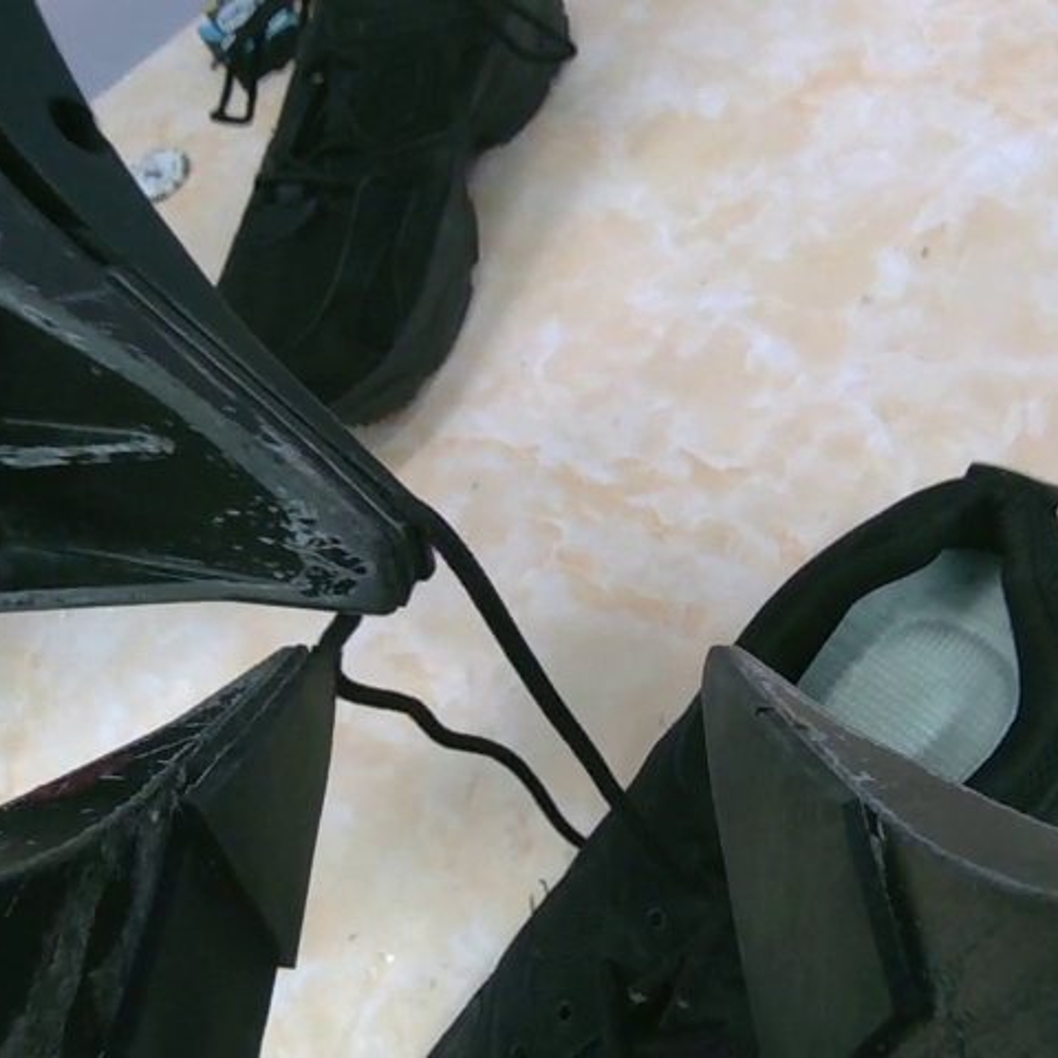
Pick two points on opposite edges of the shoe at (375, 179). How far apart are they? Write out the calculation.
Actual span ≈ 8.8 cm
Edge pixels: (273, 137), (475, 220)
Apparent span = √((475 − 273)² + (220 − 137)²) = 218 px
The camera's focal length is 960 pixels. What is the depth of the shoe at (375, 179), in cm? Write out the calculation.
Distance from the camera = focal length × actual span / apparent span = 960 × 8.8 / 218 = 38.8 cm
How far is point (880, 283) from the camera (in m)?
0.36
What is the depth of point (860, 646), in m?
0.23
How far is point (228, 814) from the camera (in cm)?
9.8
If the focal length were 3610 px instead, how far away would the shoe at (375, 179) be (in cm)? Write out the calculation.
Distance from the camera = focal length × actual span / apparent span = 3610 × 8.8 / 218 = 145.7 cm
